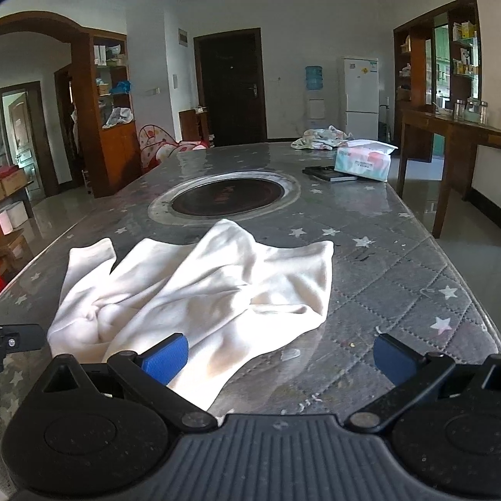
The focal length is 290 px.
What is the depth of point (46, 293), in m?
0.304
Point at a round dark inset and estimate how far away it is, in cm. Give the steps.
Position in the image: (227, 197)
Edges: (171, 204), (284, 190)
Size in the image = √((284 − 171)² + (204 − 190)²) = 114 px
Physical size ≈ 23.0 cm
Distance = focal length × physical size / size in the image = 290 × 23.0 / 114 = 58.5 cm
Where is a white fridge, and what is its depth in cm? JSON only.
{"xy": [358, 73], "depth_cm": 314.8}
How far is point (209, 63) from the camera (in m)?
3.552
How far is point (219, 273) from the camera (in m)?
0.283
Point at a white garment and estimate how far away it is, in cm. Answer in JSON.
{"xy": [241, 298], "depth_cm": 21.0}
